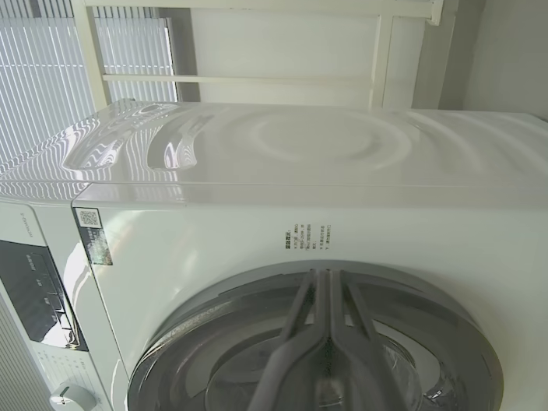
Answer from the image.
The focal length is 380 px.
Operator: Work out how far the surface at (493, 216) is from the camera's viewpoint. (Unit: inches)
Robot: It's about 14.6in away.
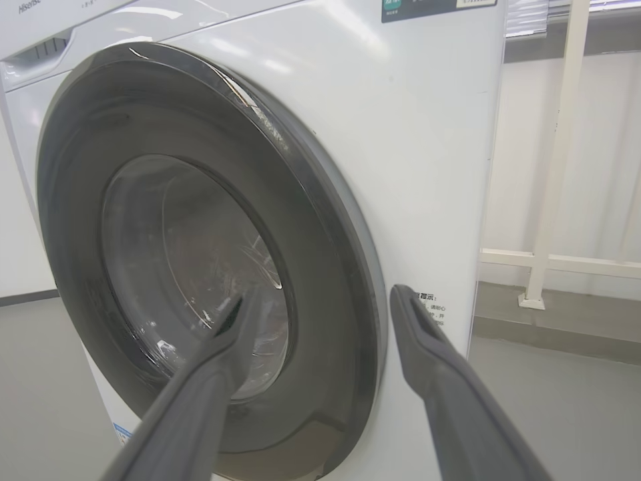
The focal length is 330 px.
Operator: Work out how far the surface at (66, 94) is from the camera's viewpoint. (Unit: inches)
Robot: It's about 12.6in away.
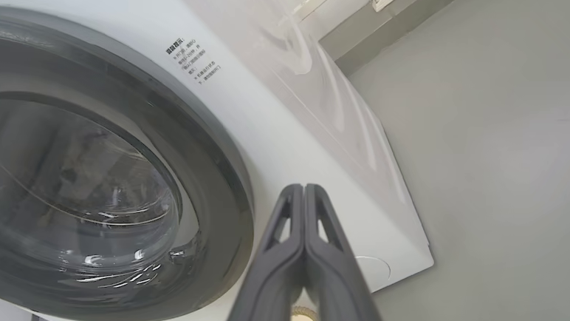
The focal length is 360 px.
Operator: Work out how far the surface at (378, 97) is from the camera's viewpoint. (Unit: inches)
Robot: It's about 40.2in away.
